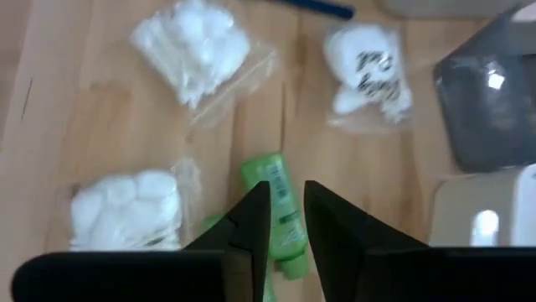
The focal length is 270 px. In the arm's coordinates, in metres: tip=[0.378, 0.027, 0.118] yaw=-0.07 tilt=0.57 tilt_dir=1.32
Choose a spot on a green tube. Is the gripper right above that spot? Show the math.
Green tube: at (265, 168)
Where the gripper would land: (261, 201)
Offset right in the image ≈ 0.000 m
Offset up in the image ≈ 0.025 m
Image right, in the arm's axes = (cos(yaw), sin(yaw)) = (cos(-0.07), sin(-0.07)) = (0.998, -0.070)
Image up, in the arm's axes = (-sin(yaw), cos(yaw)) = (0.070, 0.998)
Move = offset right · image right + offset up · image up = 0.000 · (0.998, -0.070) + 0.025 · (0.070, 0.998) = (0.002, 0.025) m
Goal = tip + move = (0.378, 0.027) + (0.002, 0.025) = (0.380, 0.052) m
Distance to move = √(0.002² + 0.025²) = 0.025 m
Lined up (within 0.02 m)? 0.025 ≥ 0.02, so no
